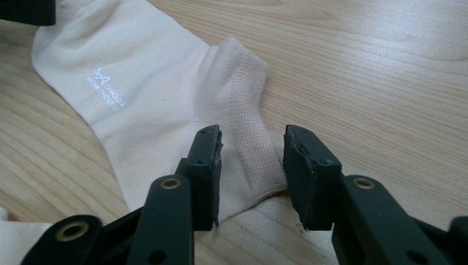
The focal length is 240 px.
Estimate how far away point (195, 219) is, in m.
0.074
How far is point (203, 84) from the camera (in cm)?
12.1
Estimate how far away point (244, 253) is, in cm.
9.6
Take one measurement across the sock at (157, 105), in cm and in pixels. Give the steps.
True size: about 8.8 cm
Opposite edges: (101, 143), (244, 47)
Apparent size = sqrt((244 - 101)^2 + (143 - 47)^2) = 172 px
